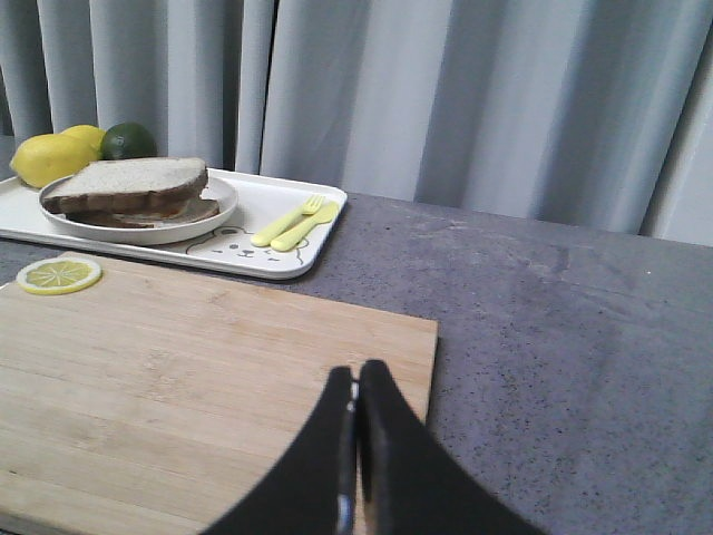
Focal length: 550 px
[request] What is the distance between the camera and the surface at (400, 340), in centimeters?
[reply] 40.5 centimeters
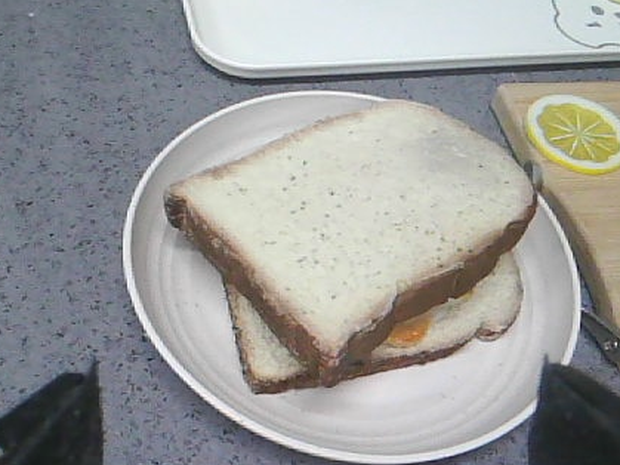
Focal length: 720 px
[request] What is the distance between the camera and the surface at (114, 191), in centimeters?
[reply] 34.7 centimeters
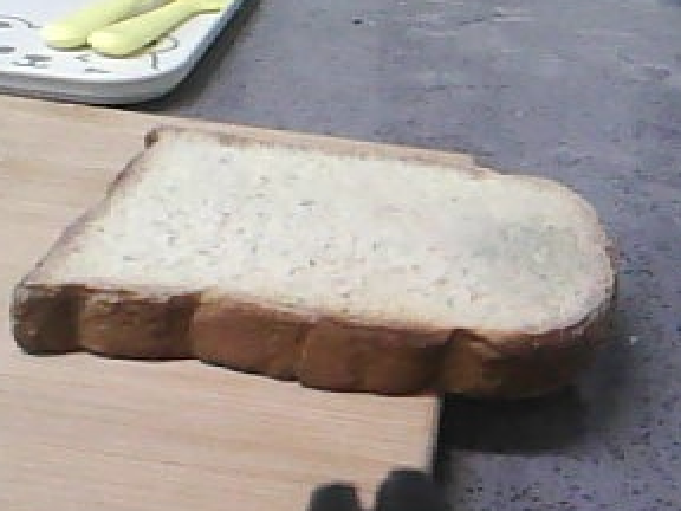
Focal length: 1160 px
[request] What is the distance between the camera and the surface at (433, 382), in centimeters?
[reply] 26.7 centimeters
